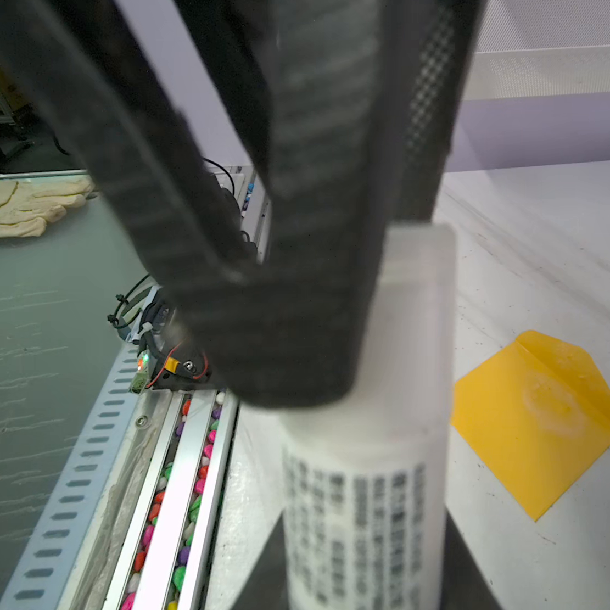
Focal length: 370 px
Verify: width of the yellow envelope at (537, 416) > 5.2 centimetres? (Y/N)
Y
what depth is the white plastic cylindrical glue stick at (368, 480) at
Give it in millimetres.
48 millimetres
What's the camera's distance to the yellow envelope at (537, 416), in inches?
12.4 inches
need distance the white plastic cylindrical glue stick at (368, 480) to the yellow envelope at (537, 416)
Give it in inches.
12.4 inches
